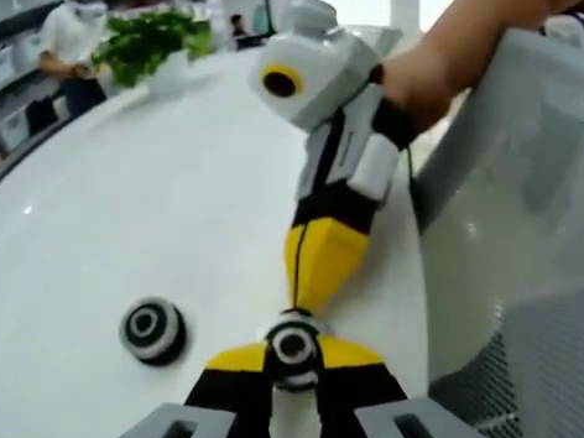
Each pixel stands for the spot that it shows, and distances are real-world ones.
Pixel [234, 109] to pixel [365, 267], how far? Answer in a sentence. I'd say 398 mm.
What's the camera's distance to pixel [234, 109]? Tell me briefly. Estimated at 453 mm.
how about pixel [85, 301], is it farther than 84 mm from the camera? Yes
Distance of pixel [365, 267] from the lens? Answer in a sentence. Pixel [365, 267] sits about 176 mm away.
